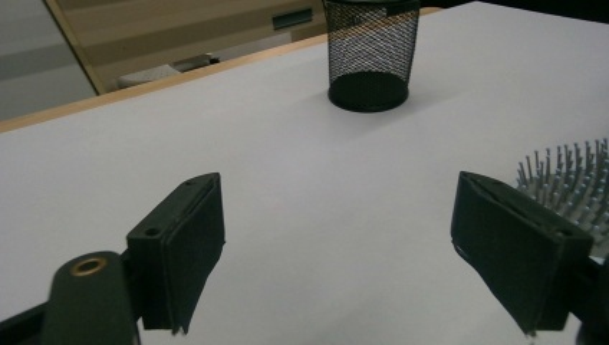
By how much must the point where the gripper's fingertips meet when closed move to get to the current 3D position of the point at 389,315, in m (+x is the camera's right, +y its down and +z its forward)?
(0.032, 0.062, 0.038)

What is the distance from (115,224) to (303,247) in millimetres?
134

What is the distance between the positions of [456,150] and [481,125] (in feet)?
0.153

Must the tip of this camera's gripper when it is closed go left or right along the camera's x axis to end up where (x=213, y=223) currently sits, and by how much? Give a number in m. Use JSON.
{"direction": "left", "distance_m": 0.036}

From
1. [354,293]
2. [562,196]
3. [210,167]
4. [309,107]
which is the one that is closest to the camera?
[354,293]

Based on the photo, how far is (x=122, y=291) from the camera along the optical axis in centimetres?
5.4

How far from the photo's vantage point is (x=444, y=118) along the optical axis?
0.280 metres

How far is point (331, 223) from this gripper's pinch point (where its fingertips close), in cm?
9.0

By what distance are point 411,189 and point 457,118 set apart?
0.107 metres

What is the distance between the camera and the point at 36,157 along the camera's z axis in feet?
0.950

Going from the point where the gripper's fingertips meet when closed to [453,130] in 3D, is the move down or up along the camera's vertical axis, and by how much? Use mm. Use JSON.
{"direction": "up", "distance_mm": 44}

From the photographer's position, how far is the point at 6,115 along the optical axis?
1121 millimetres

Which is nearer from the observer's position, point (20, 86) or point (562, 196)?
point (562, 196)

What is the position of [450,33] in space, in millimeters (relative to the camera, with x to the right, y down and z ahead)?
(208, -199, 444)

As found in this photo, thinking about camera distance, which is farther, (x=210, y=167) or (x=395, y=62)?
(x=395, y=62)

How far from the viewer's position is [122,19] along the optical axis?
117.0 centimetres

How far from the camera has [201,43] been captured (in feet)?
4.468

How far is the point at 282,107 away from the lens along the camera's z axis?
32.2cm

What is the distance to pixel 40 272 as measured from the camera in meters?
0.189

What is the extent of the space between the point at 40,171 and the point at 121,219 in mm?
120

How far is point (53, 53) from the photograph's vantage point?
109.6 cm

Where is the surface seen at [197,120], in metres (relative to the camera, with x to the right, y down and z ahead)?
(-0.110, -0.054, 0.318)

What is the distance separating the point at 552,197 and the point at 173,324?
0.718 ft

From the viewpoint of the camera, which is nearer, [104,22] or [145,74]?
[104,22]

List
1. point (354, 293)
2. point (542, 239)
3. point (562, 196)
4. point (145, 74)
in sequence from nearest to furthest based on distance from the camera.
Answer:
1. point (542, 239)
2. point (354, 293)
3. point (562, 196)
4. point (145, 74)

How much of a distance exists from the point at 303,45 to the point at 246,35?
104.1 centimetres

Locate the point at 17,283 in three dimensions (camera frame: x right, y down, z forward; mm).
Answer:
(-171, 66, 185)
